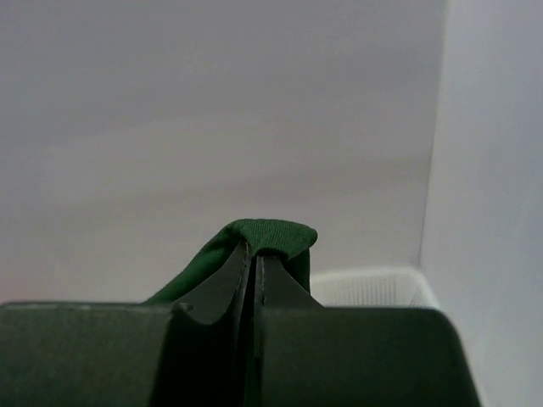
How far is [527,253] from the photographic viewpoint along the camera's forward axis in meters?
0.372

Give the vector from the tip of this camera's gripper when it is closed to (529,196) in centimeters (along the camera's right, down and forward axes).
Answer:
(28.5, -3.0, 20.7)

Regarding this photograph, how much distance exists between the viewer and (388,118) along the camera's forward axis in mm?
557

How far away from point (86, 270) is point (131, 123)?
1.294 ft

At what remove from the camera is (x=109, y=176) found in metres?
0.619

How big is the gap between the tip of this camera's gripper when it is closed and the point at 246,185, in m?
0.486

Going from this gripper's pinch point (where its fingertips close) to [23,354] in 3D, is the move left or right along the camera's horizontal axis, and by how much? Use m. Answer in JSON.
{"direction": "left", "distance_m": 0.017}

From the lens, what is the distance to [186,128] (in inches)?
22.34

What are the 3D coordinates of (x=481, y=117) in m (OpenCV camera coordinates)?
(0.270, -0.118, 0.423)

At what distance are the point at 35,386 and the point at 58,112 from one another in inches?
25.40

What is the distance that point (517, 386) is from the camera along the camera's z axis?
426 mm

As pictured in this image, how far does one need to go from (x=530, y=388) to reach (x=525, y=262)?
0.160 m

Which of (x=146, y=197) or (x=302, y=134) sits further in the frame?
(x=146, y=197)

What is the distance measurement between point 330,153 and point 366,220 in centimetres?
17.4

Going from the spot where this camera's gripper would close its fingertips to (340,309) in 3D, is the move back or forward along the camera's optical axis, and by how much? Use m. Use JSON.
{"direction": "back", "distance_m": 0.116}

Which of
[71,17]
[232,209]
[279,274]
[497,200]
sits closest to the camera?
[279,274]

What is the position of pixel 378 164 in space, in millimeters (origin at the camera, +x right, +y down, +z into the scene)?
(195, -80, 606)

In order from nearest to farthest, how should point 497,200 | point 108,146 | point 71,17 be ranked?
1. point 497,200
2. point 71,17
3. point 108,146

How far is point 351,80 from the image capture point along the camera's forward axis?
52.4cm

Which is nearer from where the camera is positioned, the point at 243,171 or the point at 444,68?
the point at 444,68

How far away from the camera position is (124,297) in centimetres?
80.4

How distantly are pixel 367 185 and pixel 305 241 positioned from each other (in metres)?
0.525

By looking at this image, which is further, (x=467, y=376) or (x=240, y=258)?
(x=240, y=258)

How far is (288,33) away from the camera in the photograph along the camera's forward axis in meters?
0.489

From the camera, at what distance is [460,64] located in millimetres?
457

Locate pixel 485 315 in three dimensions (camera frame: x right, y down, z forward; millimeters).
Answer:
(312, 157, 479)

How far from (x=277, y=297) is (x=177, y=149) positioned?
54.9 centimetres
